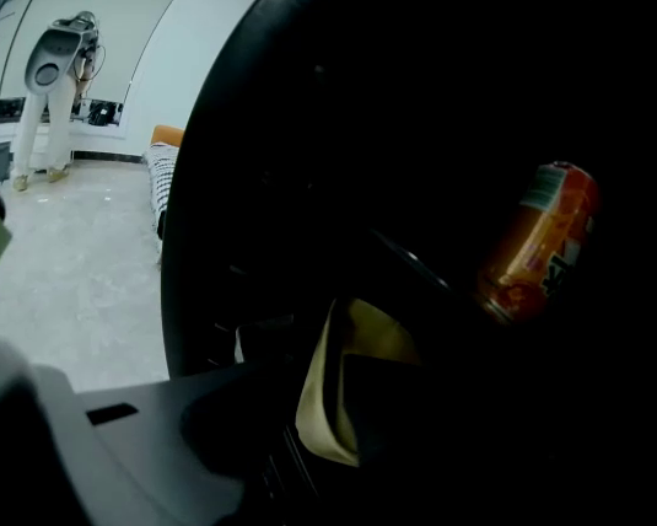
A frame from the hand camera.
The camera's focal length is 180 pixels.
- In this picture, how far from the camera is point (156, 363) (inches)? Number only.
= 14.8
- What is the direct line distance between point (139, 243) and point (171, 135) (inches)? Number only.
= 42.5
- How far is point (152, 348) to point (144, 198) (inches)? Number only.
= 49.1
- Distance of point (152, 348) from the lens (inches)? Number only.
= 15.7
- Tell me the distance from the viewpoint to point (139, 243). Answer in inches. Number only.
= 26.0
